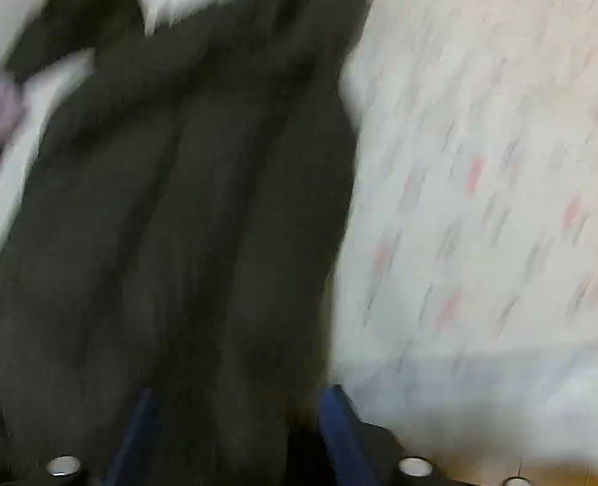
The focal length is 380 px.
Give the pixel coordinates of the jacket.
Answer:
[188,205]

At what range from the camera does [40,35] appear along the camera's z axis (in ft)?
2.389

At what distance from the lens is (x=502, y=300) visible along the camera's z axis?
173 millimetres

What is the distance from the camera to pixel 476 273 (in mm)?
186

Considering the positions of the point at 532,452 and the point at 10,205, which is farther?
the point at 10,205

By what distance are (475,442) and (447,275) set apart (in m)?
0.088

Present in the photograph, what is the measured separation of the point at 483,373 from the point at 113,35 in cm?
104.8

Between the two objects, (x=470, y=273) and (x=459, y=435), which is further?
(x=470, y=273)

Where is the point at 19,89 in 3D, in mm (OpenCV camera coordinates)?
(-740, -471, 770)

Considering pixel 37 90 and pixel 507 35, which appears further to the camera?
pixel 37 90

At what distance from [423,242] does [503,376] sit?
0.284 ft

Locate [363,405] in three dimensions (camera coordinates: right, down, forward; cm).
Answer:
(3.7, 8.5, 18.6)

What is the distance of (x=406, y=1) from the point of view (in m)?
0.334

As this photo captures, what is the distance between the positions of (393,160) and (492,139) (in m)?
0.071

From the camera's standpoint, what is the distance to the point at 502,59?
0.241 meters

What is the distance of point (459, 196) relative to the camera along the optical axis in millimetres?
210

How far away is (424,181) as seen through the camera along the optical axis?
22.6cm

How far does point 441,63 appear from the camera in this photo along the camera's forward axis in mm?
268
